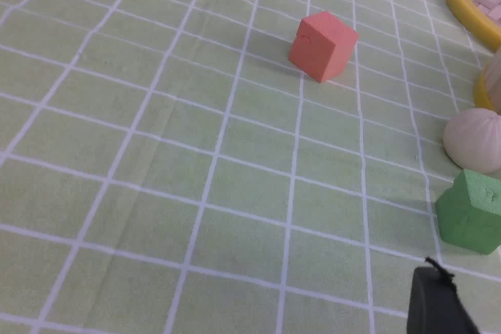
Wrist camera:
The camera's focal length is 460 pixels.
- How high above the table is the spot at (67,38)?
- 0.0 centimeters
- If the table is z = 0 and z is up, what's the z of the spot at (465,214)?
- 2.4 centimeters
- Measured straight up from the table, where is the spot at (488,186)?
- 3.2 centimeters
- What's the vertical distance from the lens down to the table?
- 18.8 centimeters
